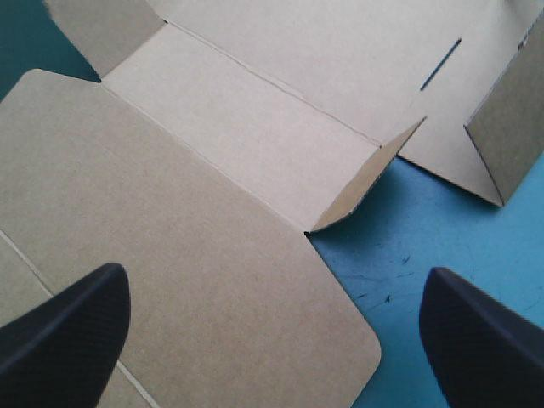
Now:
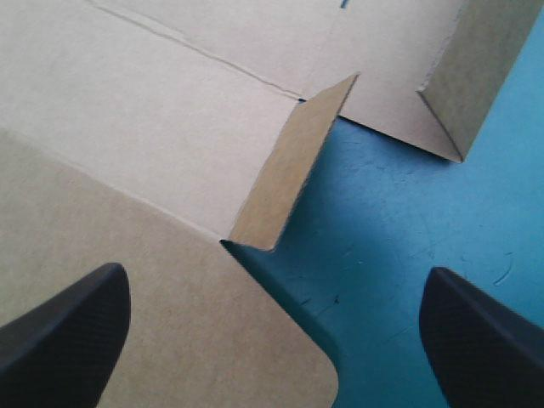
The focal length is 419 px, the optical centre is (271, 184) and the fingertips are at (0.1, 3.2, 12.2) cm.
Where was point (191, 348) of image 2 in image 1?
[267, 309]
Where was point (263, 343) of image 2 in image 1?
[324, 315]
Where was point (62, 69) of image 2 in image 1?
[216, 104]
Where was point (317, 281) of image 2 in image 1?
[374, 281]
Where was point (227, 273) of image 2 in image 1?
[305, 256]
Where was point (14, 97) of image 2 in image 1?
[182, 117]
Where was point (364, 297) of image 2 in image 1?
[411, 301]
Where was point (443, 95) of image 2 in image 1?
[483, 136]
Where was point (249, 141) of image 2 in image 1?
[338, 168]
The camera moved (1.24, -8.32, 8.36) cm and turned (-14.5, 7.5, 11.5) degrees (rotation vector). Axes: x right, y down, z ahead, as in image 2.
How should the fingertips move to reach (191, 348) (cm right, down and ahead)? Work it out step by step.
In image 1: (267, 309)
Lens distortion: small
Without the rotation = (267, 309) rotated by (14.5, -7.5, -11.5) degrees = (227, 204)
Disparity in y = 204 − 348 = -144 px
Pixels from centre = 204 − 184 = 20 px
Depth = (focal length × move down − pixels from centre × move ahead) / disparity = (419 × (-8.32) − 20 × 8.36) / (-144) = (-3486.08 − 167.2) / (-144) = -3653.28 / (-144) = 25.4 cm
Right of the camera = (x − centre x) × depth / focal length = (191 − 271) × 25.4 / 419 = -4.8 cm
Down from the camera = (y − centre y) × depth / focal length = (348 − 184) × 25.4 / 419 = 9.9 cm
Offset = (right, down, depth) − fingertips = (-4.8, 9.9, 25.4) − (0.1, 3.2, 12.2) = (-4.9, 6.7, 13.2) cm
Between the fingers? no
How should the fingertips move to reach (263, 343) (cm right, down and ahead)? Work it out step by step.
In image 1: (324, 315)
Lens distortion: small
Without the rotation = (324, 315) rotated by (14.5, -7.5, -11.5) degrees = (281, 198)
Disparity in y = 198 − 343 = -145 px
Pixels from centre = 198 − 184 = 14 px
Depth = (focal length × move down − pixels from centre × move ahead) / disparity = (419 × (-8.32) − 14 × 8.36) / (-145) = (-3486.08 − 117.04) / (-145) = -3603.12 / (-145) = 24.8 cm
Right of the camera = (x − centre x) × depth / focal length = (263 − 271) × 24.8 / 419 = -0.5 cm
Down from the camera = (y − centre y) × depth / focal length = (343 − 184) × 24.8 / 419 = 9.4 cm
Offset = (right, down, depth) − fingertips = (-0.5, 9.4, 24.8) − (0.1, 3.2, 12.2) = (-0.6, 6.2, 12.6) cm
Between the fingers? no
